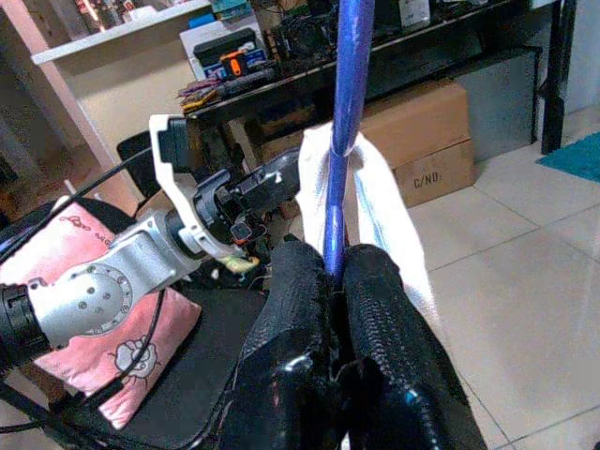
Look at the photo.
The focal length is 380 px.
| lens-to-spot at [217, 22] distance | 147.6 cm |
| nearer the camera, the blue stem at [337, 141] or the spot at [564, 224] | the blue stem at [337, 141] |
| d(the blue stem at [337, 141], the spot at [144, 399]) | 82.3 cm |
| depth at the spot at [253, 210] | 31.6 cm |
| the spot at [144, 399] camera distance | 74.7 cm |
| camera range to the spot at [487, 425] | 83.4 cm |
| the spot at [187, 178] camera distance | 30.6 cm |
